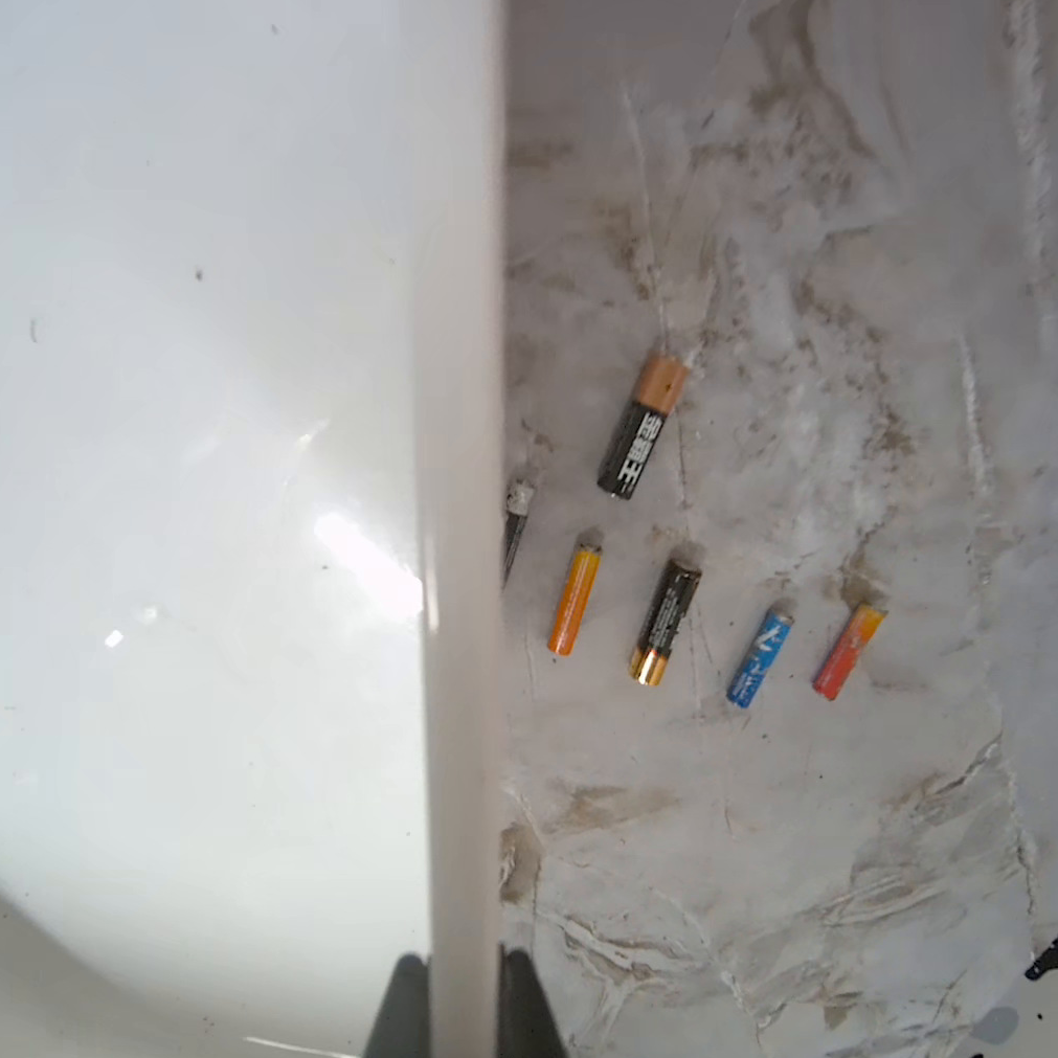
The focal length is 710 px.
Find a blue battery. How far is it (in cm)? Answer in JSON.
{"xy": [778, 622], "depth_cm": 29.8}
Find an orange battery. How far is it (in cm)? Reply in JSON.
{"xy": [869, 616], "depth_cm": 30.4}
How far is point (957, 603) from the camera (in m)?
0.319
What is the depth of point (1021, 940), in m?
0.421
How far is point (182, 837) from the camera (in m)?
0.161
